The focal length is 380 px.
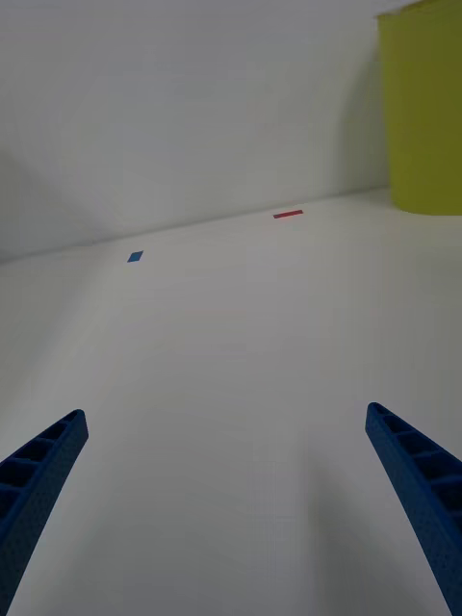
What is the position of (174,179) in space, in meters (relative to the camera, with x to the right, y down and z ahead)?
(-0.087, -0.207, 0.599)

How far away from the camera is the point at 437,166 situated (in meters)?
0.448

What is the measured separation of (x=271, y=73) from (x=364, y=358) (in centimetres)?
44.1

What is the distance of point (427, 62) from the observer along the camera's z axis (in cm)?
39.7

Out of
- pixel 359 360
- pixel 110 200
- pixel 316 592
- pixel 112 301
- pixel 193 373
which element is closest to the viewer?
pixel 316 592

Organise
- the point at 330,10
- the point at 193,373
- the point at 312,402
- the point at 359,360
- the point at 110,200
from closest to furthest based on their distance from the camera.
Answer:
1. the point at 312,402
2. the point at 359,360
3. the point at 193,373
4. the point at 330,10
5. the point at 110,200

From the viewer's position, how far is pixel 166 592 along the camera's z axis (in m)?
0.174

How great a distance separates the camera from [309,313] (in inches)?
13.67

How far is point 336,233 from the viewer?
0.492 meters

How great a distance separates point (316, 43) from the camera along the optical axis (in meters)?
0.507

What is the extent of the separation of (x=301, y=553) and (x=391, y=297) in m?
0.236

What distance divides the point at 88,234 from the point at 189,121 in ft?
0.826

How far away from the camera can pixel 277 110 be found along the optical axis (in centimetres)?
55.0

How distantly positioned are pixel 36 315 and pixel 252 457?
1.145 feet

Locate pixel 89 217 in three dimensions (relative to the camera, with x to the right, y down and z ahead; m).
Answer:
(-0.233, -0.155, 0.628)

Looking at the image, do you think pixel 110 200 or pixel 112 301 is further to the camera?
pixel 110 200

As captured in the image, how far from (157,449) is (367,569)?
0.449 feet

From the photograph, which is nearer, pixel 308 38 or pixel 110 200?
pixel 308 38

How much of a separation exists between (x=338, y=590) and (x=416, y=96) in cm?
47.7

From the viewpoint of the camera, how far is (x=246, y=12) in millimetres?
484

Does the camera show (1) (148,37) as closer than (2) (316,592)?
No

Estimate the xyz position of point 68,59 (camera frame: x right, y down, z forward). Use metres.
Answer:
(-0.216, -0.337, 0.503)

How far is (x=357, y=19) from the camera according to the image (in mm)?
495
